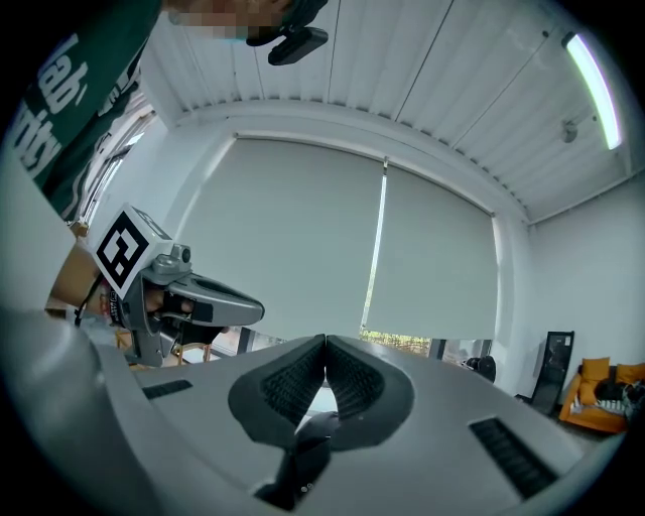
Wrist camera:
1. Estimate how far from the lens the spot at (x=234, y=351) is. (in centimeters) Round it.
112 cm.
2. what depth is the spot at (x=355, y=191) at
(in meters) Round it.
1.36 m.
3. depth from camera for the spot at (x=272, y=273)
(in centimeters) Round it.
114 cm.
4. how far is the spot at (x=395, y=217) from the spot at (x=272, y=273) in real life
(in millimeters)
1205 mm.
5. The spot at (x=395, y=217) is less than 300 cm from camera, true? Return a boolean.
True
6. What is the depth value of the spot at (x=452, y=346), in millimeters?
1373 mm.
